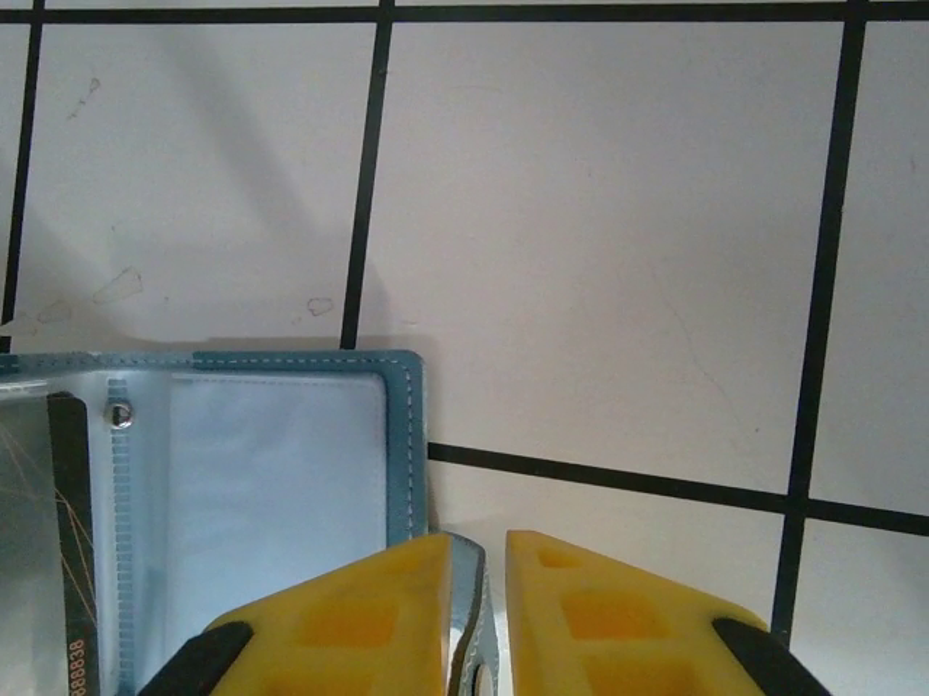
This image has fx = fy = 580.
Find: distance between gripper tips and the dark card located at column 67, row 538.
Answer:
~10.0 cm
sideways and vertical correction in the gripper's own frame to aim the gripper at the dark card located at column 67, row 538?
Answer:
9.3 cm to the left, 2.3 cm down
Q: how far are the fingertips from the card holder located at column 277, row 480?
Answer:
~5.9 cm
